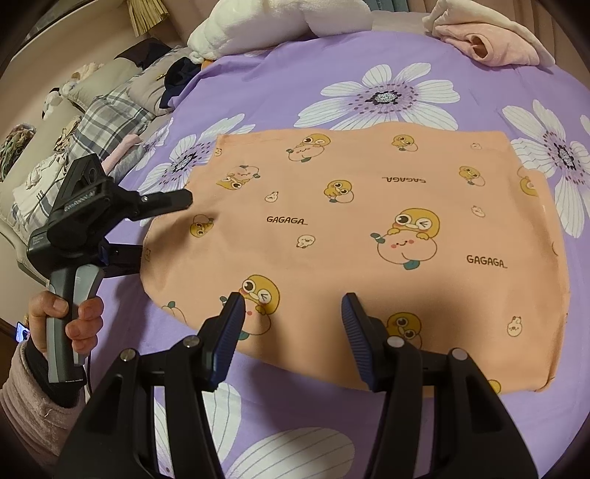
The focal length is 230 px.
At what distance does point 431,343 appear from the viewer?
100mm

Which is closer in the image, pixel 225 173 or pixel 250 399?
pixel 250 399

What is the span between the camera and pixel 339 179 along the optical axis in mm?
184

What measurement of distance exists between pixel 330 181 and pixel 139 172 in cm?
46.8

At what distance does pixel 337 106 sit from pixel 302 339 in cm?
30.3

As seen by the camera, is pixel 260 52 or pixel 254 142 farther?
pixel 260 52

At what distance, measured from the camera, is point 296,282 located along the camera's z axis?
0.14 metres

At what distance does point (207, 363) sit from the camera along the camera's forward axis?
0.07 m

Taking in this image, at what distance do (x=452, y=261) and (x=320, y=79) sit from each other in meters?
0.40

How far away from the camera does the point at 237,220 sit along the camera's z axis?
0.19 meters

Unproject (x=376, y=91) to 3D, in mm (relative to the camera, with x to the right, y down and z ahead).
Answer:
(125, -230, 276)

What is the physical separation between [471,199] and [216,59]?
0.66 m

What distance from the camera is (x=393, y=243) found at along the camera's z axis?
13.6cm

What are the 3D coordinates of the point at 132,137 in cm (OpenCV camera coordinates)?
(-45.1, -28.6, 45.7)

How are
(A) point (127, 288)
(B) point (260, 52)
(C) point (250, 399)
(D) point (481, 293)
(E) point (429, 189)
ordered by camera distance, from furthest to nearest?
(B) point (260, 52)
(A) point (127, 288)
(E) point (429, 189)
(C) point (250, 399)
(D) point (481, 293)

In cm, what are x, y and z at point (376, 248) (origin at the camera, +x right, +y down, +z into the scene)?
(5.2, 0.5, 13.8)

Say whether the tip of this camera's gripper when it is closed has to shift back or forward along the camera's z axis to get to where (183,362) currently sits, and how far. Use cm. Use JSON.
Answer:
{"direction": "back", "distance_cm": 6.6}

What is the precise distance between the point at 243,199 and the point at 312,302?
0.12 meters

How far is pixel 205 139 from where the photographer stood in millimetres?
366

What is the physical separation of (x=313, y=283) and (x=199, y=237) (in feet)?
0.36

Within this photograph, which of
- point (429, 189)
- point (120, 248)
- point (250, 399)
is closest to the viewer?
point (250, 399)

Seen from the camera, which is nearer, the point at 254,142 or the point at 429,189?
the point at 429,189

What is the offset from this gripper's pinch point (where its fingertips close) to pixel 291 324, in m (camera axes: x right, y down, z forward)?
(-0.004, 0.015, 0.002)

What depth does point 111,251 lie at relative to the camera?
6.79 inches

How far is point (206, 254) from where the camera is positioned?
0.584 feet

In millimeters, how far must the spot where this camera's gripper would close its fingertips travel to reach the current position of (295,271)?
24

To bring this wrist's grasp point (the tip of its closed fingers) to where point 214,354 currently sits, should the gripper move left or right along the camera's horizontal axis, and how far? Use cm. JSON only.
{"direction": "left", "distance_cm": 3.1}
